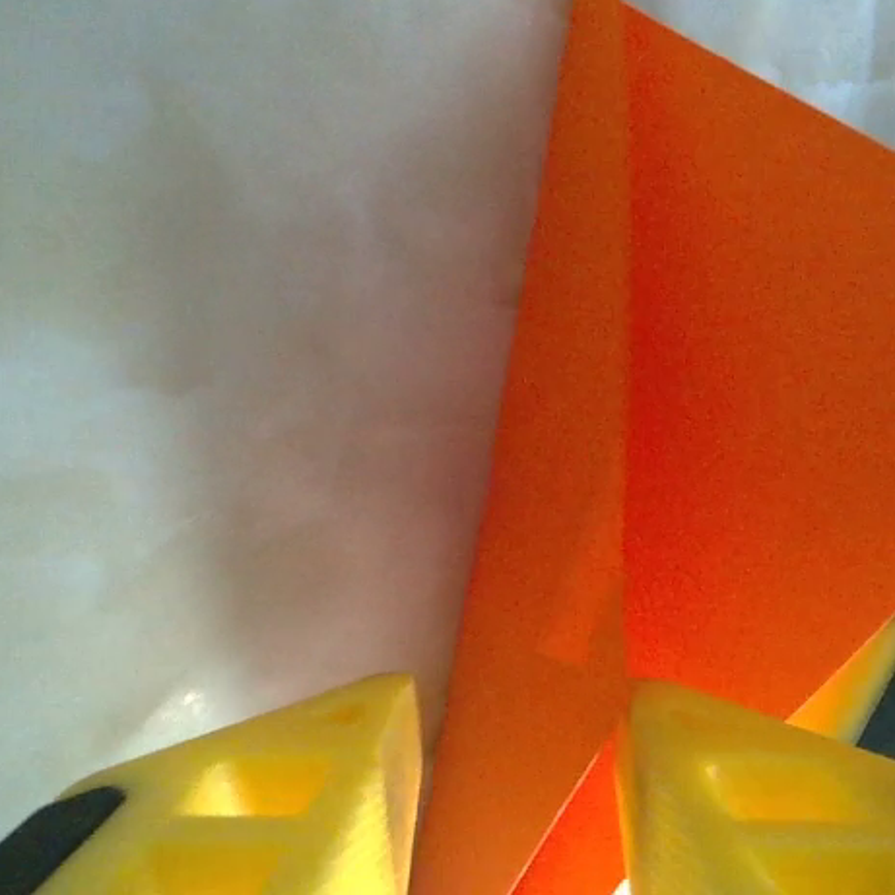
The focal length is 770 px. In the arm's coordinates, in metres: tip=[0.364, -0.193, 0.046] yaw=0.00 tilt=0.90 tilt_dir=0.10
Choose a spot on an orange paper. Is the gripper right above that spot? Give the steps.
Orange paper: pixel (795, 360)
Spot straight below the gripper: (358, 623)
Gap right in the picture ≈ 0.033 m
Gap up in the picture ≈ 0.041 m
Picture right, in the arm's axes = (cos(yaw), sin(yaw)) = (cos(0.00), sin(0.00)) = (1.000, 0.000)
Picture up, in the arm's axes = (-sin(yaw), cos(yaw)) = (0.000, 1.000)
Move = gap right · picture right + gap up · picture up = 0.033 · (1.000, 0.000) + 0.041 · (0.000, 1.000) = (0.033, 0.041) m
Target = tip + move = (0.364, -0.193) + (0.033, 0.041) = (0.397, -0.152) m
Distance to move = √(0.033² + 0.041²) = 0.053 m
Lined up (within 0.02 m)? 0.053 ≥ 0.02, so no
